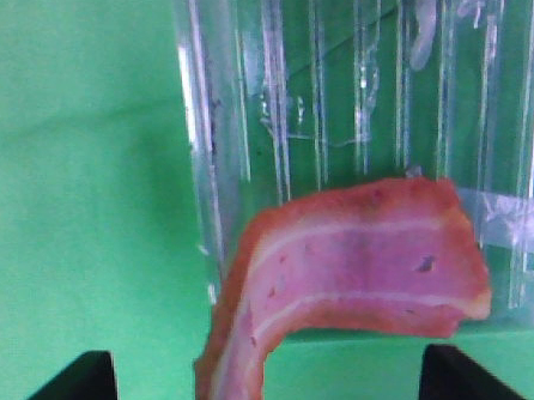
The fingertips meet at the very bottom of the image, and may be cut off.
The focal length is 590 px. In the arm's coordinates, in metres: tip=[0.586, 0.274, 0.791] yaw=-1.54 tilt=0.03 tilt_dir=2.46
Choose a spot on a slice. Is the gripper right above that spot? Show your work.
Slice: at (380, 255)
Spot straight below the gripper: (265, 312)
Error right in the picture ≈ 0.032 m
Error up in the picture ≈ 0.008 m
Picture right, in the arm's axes = (cos(yaw), sin(yaw)) = (cos(-1.54), sin(-1.54)) = (0.031, -1.000)
Picture up, in the arm's axes = (-sin(yaw), cos(yaw)) = (1.000, 0.031)
Move = error right · picture right + error up · picture up = 0.032 · (0.031, -1.000) + 0.008 · (1.000, 0.031) = (0.009, -0.032) m
Goal = tip + move = (0.586, 0.274) + (0.009, -0.032) = (0.595, 0.242) m
Length of the move = √(0.009² + (-0.032)²) = 0.033 m
Lined up (within 0.02 m)? 0.033 ≥ 0.02, so no
